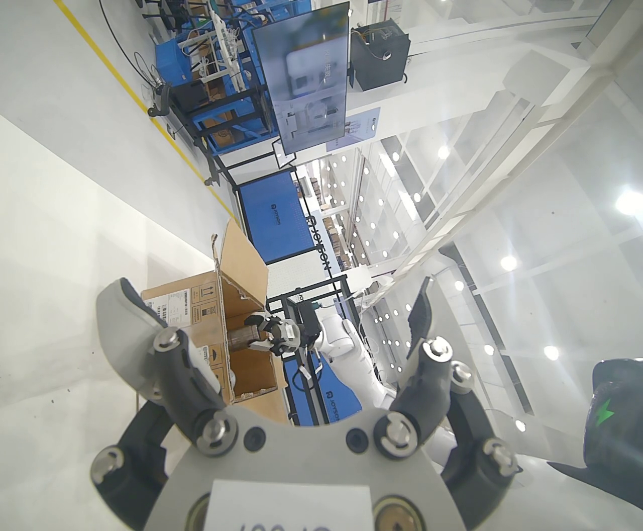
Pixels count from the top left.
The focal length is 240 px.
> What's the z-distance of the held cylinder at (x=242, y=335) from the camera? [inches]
22 inches
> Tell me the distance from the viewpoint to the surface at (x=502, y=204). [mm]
5914 millimetres
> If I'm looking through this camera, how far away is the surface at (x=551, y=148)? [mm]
4520 millimetres
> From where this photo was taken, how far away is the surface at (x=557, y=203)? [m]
4.68 metres
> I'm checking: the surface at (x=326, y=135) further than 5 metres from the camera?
no
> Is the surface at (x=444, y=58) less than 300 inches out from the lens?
yes
